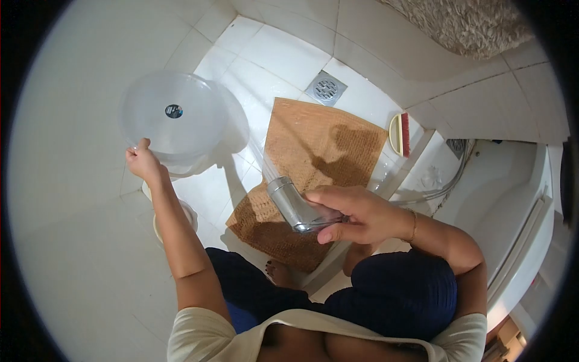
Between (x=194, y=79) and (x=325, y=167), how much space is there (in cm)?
50.1

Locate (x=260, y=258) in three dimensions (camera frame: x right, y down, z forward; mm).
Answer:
(-118, 286, 660)

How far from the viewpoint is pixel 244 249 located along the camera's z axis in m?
0.66

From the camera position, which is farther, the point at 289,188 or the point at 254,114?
the point at 254,114

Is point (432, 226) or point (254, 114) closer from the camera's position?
point (432, 226)

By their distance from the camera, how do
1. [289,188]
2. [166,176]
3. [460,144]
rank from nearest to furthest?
[289,188]
[166,176]
[460,144]

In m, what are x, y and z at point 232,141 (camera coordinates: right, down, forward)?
(-0.204, -0.145, 0.615)

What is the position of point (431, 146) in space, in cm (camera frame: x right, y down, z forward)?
(44.4, -11.6, 45.2)

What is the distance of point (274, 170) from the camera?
573mm

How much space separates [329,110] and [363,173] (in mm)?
218

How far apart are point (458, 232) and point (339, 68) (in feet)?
1.86

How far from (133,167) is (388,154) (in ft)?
2.24

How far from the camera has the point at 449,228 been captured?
0.18 m

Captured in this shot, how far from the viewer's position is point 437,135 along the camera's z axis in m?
0.44

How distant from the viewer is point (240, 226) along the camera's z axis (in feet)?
2.12

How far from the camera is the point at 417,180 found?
0.48m

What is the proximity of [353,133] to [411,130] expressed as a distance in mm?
212

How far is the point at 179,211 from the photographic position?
30.8cm

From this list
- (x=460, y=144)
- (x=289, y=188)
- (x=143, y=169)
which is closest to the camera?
(x=289, y=188)

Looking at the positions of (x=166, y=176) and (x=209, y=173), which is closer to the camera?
(x=166, y=176)

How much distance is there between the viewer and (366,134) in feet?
1.74

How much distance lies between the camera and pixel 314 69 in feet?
1.72

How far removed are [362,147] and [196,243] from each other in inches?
20.31
